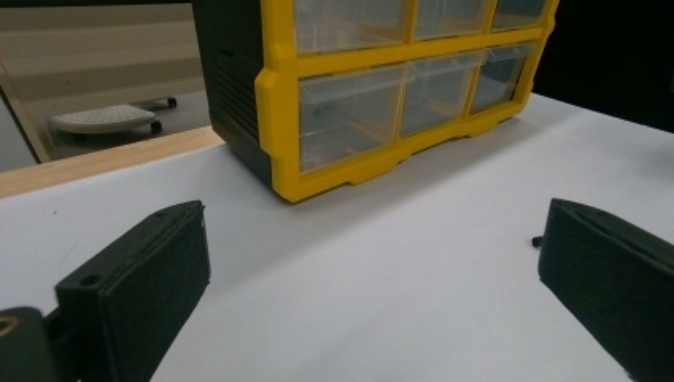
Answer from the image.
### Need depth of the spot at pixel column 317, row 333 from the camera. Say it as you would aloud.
Twenty centimetres

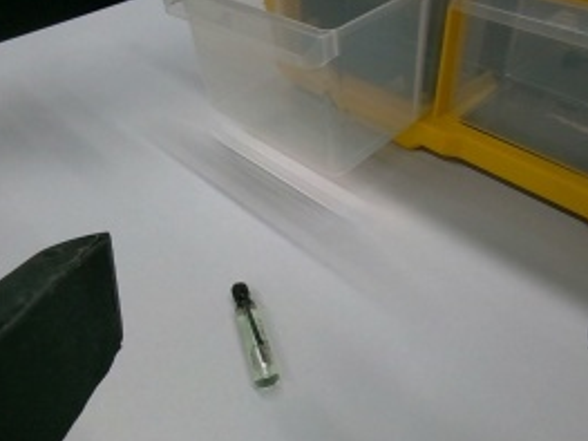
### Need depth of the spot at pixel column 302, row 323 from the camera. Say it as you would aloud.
Twenty-two centimetres

